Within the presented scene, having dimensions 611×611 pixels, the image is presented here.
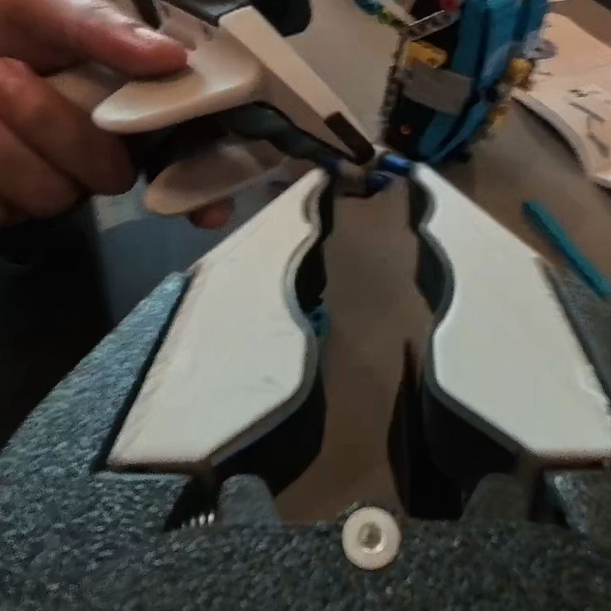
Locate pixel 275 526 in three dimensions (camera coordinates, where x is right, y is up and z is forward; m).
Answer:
(-0.002, -0.023, 0.059)

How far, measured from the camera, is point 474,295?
0.086m

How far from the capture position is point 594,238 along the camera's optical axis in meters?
0.275

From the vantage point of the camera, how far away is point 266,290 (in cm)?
9.2

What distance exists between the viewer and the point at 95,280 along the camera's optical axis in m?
0.239

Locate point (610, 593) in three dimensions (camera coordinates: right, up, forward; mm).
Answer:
(30, -27, 49)

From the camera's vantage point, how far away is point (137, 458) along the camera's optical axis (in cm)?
7.1

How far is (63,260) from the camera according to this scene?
0.771 feet

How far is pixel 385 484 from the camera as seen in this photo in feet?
0.691

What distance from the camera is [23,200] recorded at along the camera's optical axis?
17.8 cm

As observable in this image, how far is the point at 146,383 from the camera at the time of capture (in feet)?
0.262
